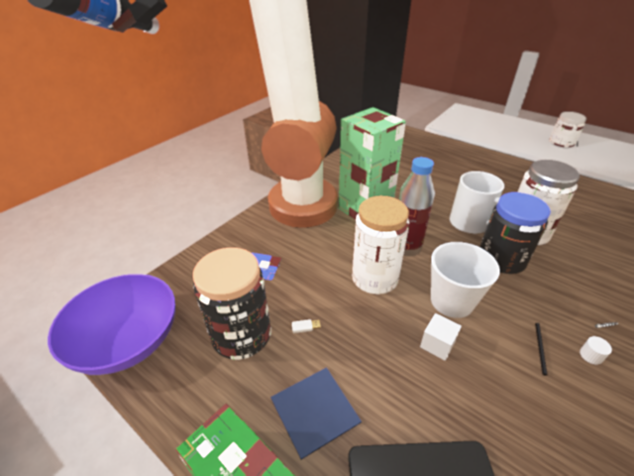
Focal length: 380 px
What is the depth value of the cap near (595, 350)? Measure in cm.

48.3

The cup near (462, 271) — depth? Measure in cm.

57.7

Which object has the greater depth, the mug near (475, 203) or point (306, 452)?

mug near (475, 203)

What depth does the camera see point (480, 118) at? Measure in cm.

155.0

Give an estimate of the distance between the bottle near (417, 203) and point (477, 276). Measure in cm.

13.9

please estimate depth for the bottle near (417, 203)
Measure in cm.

58.1

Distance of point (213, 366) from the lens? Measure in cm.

49.8

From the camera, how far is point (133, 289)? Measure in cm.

56.4

